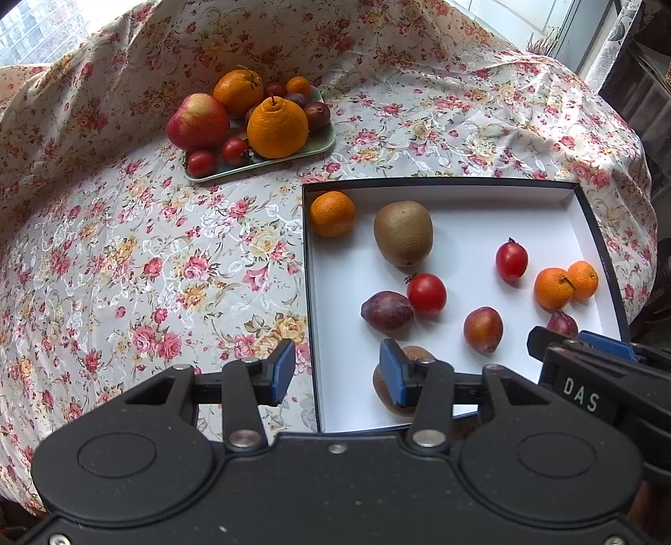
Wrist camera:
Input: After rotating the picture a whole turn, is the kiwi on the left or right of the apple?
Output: Right
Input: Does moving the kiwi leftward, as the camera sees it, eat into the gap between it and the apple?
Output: Yes
